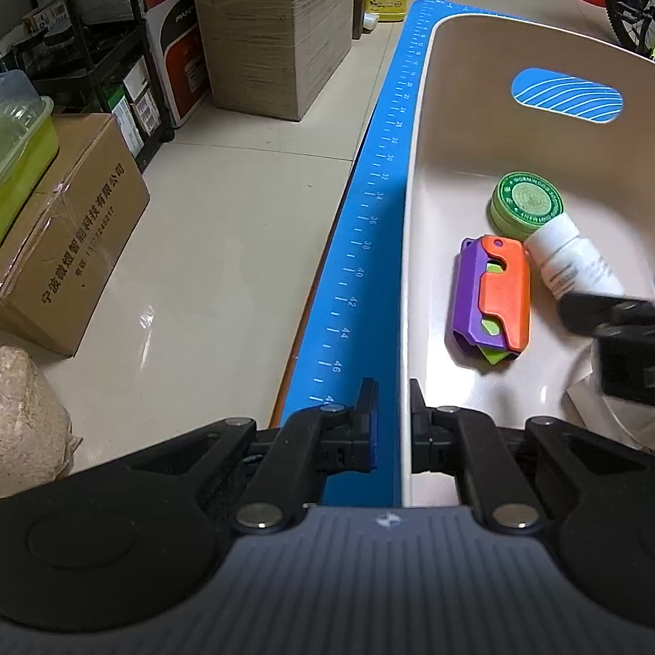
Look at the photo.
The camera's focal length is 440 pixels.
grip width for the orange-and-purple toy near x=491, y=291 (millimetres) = 42
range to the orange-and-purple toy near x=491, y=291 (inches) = 9
